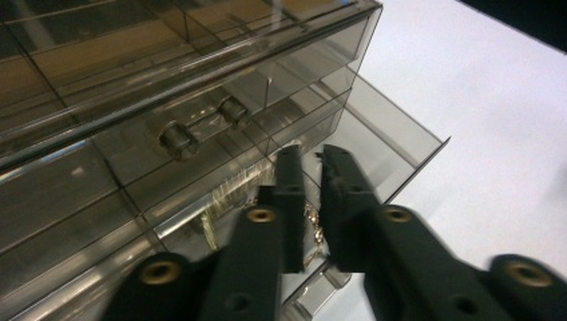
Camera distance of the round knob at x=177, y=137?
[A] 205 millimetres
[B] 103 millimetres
B

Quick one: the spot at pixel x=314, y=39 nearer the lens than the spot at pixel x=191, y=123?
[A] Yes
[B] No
B

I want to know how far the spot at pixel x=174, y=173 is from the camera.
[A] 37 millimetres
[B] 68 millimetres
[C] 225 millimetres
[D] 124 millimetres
D

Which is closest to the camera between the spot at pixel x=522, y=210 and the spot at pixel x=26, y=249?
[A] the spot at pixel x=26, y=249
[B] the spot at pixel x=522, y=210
A

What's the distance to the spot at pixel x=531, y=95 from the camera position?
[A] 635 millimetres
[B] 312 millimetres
B

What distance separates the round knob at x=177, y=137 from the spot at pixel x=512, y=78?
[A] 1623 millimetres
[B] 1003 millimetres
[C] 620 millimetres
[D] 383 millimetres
D

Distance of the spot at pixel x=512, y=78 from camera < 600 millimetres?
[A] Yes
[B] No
A

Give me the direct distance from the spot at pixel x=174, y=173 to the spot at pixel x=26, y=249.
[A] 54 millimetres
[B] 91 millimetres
A

